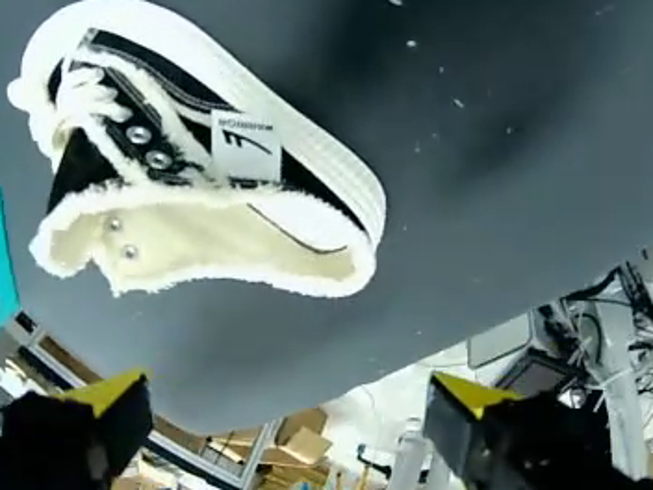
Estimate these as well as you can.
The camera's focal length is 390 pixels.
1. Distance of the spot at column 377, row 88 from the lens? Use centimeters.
19.3 cm
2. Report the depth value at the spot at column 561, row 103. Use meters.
0.167 m
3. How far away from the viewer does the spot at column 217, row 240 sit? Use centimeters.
22.5 cm
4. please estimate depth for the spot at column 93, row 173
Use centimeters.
14.2 cm
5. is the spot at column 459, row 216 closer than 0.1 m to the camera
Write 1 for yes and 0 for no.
0
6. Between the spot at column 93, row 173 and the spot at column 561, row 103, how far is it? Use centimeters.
22.8 cm
